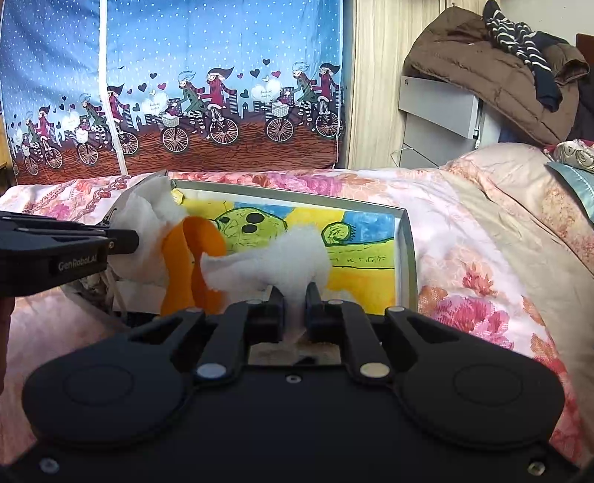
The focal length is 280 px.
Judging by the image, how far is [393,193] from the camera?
37.1 cm

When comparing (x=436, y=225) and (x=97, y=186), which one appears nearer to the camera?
(x=436, y=225)

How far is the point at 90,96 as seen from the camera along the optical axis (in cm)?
66.5

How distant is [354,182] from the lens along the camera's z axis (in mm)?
399

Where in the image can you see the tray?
(407, 245)

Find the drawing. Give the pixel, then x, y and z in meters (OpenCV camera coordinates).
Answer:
[364,242], at (0.064, 0.004, 0.274)

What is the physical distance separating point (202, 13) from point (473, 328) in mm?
1014

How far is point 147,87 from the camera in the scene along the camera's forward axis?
71.0cm

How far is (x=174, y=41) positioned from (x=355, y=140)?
28.75 inches

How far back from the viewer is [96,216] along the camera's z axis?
1.118 ft

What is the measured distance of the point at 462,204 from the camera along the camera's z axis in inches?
14.41

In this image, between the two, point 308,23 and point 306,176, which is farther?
point 308,23

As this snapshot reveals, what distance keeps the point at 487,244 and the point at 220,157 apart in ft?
2.78

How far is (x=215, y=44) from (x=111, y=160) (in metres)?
0.55

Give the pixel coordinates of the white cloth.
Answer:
(275, 260)

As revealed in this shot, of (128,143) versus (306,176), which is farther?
(128,143)

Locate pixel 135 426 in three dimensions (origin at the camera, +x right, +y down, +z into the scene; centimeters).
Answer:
(-3.2, 3.6, 3.6)

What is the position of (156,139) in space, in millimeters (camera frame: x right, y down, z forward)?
(-496, -337, 814)

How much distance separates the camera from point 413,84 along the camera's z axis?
733 millimetres

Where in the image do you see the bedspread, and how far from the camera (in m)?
(483,279), 0.230 m

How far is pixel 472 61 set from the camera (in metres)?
0.44
